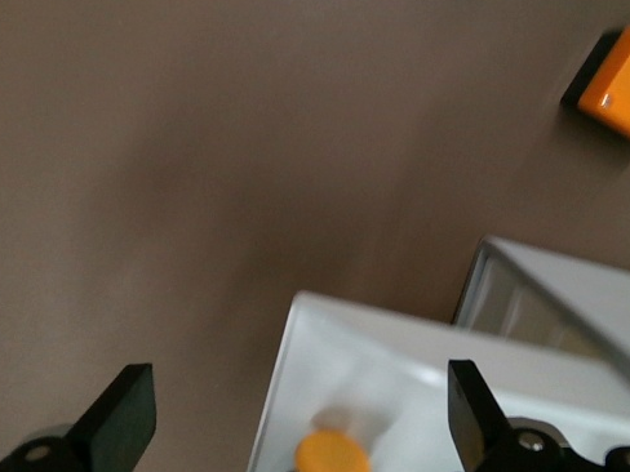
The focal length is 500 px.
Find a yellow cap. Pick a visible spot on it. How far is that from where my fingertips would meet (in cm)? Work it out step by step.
Where the fingertips would meet: at (301, 370), depth ~ 16.4 cm
Yellow cap: at (332, 464), depth ~ 23.7 cm
Forward = object depth - fingertip depth = 23.7 - 16.4 = 7.3 cm
Right of the fingertips ~ 1.0 cm
Down from the fingertips ~ 7.2 cm
Straight-line distance = sqrt(forward**2 + right**2 + down**2) = sqrt(7.3**2 + 1.0**2 + 7.2**2) = 10.3 cm
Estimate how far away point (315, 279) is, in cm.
47.6
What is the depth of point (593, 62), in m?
0.428
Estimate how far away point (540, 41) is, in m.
0.433
